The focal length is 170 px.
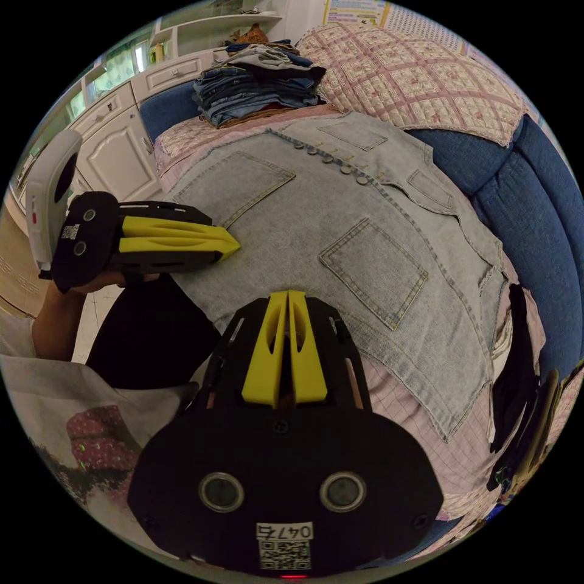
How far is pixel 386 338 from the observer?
329mm

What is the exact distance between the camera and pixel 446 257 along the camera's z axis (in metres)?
0.42

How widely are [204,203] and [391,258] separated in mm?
559

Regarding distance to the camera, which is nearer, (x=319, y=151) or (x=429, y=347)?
(x=429, y=347)

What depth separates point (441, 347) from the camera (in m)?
0.33

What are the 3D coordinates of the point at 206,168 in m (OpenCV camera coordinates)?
(-0.339, -0.496, 0.493)

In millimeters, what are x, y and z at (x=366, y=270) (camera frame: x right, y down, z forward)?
(165, -67, 378)

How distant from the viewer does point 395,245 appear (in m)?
0.41

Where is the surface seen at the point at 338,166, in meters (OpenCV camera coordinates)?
(0.160, -0.490, 0.518)

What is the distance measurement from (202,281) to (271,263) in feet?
0.53

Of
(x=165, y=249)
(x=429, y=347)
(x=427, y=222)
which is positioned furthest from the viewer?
(x=427, y=222)

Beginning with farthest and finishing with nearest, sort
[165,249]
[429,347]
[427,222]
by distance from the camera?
[427,222], [429,347], [165,249]

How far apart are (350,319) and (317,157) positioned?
2.030ft

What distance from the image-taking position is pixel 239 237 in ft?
1.30

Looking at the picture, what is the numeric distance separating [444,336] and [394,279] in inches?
8.11

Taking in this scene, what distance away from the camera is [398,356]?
1.036ft

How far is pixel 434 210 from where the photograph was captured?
1.580 ft

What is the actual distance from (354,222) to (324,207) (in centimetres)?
9.3

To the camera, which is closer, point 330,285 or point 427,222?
point 330,285

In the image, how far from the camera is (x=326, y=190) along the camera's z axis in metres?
0.46

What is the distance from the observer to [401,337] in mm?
332

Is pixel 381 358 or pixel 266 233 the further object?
pixel 266 233

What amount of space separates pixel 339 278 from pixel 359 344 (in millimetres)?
147
